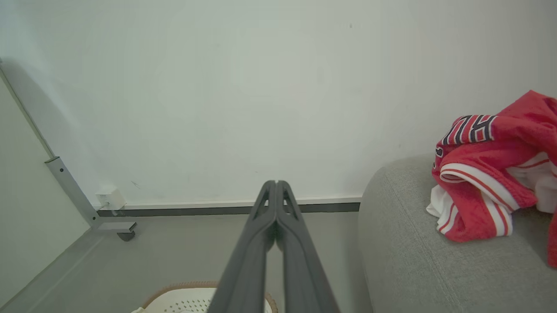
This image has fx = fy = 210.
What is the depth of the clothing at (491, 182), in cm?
23.2
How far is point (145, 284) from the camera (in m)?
0.669
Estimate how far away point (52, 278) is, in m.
0.699
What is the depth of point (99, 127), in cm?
78.8
